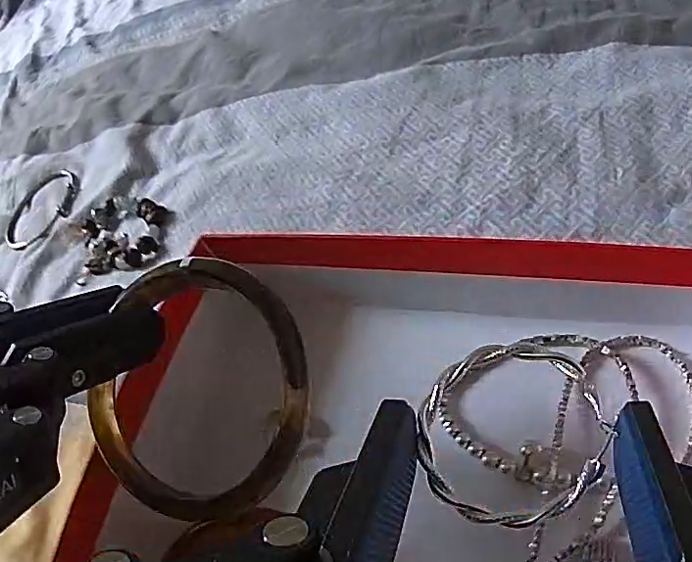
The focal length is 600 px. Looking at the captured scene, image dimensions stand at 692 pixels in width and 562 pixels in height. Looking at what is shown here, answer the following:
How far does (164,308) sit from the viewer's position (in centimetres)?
22.1

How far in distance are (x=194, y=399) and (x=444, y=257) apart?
0.367 feet

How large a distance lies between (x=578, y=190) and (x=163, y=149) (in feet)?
0.874

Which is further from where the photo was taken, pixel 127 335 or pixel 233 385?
pixel 233 385

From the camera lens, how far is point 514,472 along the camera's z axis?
0.173m

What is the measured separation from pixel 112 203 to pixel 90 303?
18.9 centimetres

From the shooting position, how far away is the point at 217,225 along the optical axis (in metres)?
0.298

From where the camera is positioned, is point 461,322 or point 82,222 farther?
point 82,222

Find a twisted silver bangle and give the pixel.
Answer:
[464, 390]

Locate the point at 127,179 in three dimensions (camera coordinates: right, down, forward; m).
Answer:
(-0.143, -0.062, 0.368)

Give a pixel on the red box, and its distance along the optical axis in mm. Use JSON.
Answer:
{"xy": [483, 255], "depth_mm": 187}

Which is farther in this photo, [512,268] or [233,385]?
[233,385]

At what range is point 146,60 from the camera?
505 mm

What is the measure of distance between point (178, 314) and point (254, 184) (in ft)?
0.337

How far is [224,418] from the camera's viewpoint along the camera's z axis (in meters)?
0.225

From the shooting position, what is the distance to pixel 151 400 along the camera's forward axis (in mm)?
215

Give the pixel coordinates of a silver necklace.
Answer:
(660, 370)

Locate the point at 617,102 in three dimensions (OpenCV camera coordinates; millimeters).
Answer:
(121, -83, 246)

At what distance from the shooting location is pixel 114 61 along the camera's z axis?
54.4cm

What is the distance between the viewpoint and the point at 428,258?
197 mm
